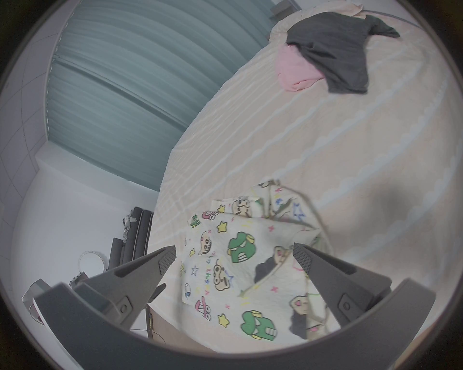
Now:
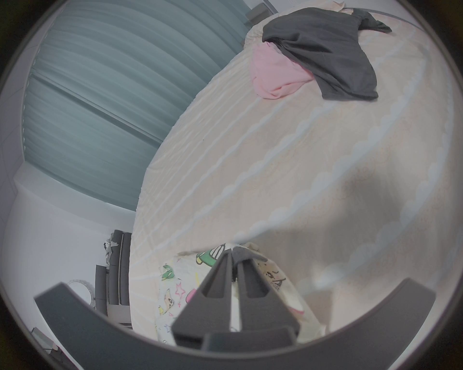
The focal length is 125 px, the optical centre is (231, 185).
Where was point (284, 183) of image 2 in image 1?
[296, 144]
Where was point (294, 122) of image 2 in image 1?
[306, 107]
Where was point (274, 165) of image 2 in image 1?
[291, 135]
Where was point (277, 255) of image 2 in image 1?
[291, 187]
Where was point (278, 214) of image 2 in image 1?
[292, 163]
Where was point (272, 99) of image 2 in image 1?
[292, 91]
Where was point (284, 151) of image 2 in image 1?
[298, 125]
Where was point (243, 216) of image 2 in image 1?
[268, 167]
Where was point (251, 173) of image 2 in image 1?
[275, 140]
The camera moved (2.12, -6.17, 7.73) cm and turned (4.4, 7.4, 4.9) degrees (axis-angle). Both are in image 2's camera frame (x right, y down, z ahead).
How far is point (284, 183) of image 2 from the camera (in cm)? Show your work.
In image 1: (296, 144)
Lens distortion: too large to triangulate
Estimated depth: about 13.9 cm
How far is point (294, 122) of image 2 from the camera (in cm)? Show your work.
In image 1: (306, 107)
Lens distortion: too large to triangulate
Estimated depth: about 15.7 cm
